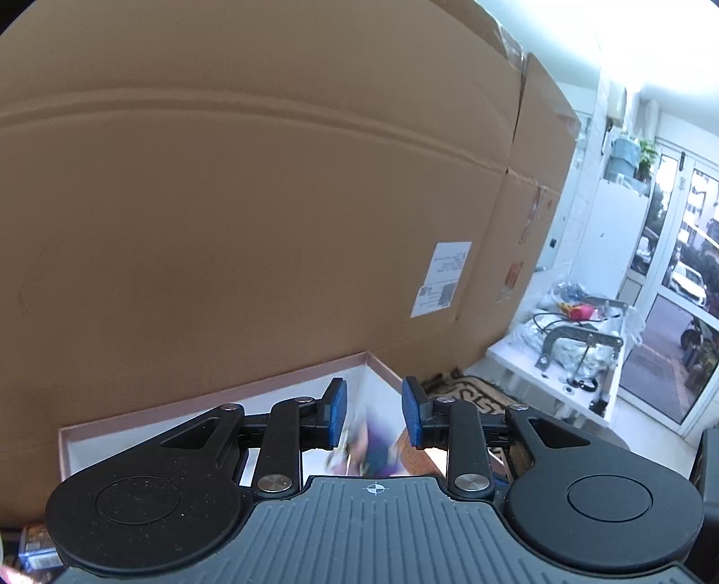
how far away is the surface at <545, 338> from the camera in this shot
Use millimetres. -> About 658 mm.
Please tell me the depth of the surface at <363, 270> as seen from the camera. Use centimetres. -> Around 28.2 cm.
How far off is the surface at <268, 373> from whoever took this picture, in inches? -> I'd estimate 10.4 in.
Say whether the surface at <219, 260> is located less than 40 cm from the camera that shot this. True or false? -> True.
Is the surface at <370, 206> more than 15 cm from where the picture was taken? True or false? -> True.
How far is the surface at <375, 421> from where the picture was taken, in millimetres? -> 339 mm from the camera.
